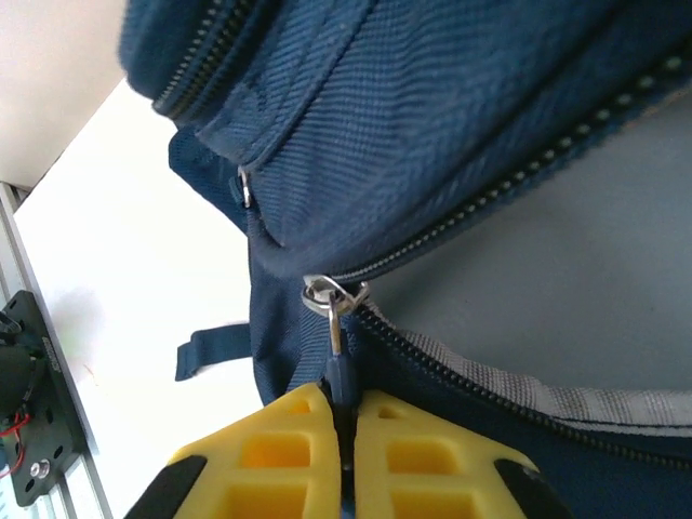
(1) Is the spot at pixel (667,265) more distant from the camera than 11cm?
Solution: Yes.
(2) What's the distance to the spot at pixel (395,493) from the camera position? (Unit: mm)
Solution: 57mm.
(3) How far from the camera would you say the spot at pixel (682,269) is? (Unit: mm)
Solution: 180mm.
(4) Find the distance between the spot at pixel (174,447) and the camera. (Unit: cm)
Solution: 28.8cm.
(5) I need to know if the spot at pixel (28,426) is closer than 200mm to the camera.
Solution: No.
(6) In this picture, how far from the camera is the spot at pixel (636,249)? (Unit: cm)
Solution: 19.0cm.
